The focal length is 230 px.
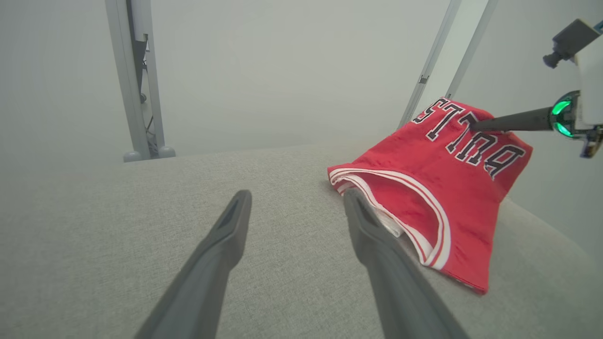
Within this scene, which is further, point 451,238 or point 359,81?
point 359,81

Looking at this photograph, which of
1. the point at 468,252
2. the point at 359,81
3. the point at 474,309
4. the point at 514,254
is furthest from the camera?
the point at 359,81

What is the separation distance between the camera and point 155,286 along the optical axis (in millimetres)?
166

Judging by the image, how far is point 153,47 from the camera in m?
0.47

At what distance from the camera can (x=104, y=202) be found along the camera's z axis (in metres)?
0.23

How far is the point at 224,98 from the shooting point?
1.974 feet

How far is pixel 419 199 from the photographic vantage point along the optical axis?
27.9 centimetres

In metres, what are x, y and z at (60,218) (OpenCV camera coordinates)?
(-0.222, 0.052, 0.205)

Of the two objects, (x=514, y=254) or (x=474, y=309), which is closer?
(x=474, y=309)

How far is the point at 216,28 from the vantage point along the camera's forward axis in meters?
0.51

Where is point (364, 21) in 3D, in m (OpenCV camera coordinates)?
(0.193, -0.425, 0.688)

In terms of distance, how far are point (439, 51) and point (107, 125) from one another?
1134 mm

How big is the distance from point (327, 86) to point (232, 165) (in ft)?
1.69

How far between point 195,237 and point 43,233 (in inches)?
5.03

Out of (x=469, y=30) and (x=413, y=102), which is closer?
(x=469, y=30)

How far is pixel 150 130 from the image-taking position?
554 mm

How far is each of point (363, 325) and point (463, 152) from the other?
0.24 metres

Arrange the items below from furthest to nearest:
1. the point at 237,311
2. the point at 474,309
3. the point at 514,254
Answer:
the point at 514,254 → the point at 474,309 → the point at 237,311

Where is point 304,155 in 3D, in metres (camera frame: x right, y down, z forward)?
(0.008, -0.014, 0.413)

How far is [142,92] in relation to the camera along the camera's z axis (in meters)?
0.50

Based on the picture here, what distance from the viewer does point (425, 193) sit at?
27.6 centimetres

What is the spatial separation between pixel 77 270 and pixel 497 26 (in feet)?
3.75

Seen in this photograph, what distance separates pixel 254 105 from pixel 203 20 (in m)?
0.23
